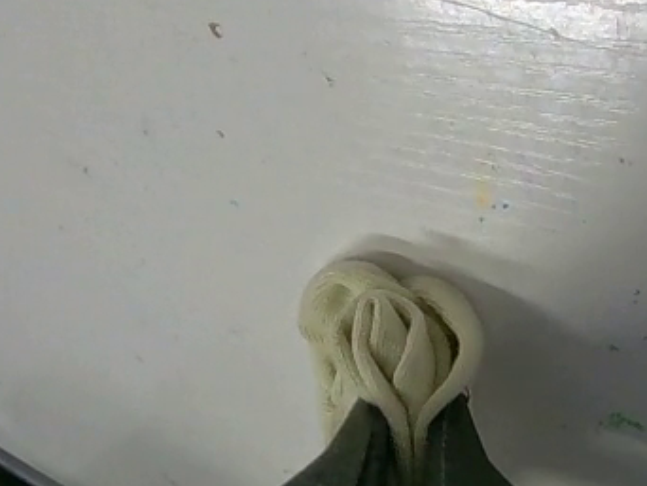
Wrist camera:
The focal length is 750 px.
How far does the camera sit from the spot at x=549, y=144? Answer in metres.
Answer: about 0.109 metres
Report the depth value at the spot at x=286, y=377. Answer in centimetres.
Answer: about 20.0 centimetres
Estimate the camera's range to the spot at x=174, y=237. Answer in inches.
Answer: about 7.6 inches
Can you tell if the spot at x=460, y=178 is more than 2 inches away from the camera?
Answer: yes
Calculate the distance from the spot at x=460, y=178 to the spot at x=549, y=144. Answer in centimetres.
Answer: about 1.8 centimetres
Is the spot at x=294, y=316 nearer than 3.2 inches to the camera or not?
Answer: no
